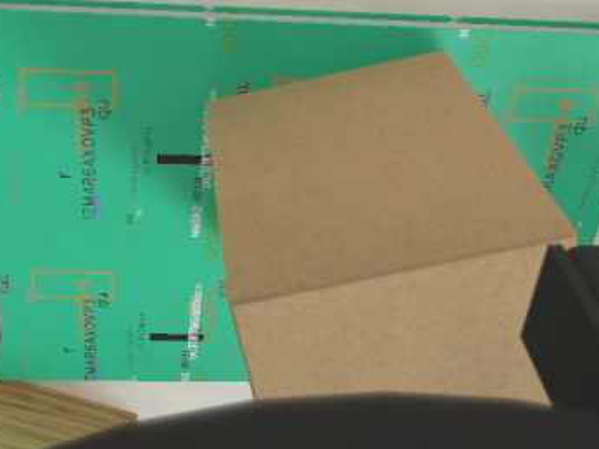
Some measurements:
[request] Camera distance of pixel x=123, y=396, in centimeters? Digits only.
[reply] 28.0
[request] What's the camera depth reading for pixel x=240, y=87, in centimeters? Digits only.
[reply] 20.9
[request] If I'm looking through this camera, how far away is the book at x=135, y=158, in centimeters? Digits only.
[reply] 21.6
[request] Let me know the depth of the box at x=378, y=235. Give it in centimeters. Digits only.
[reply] 15.6
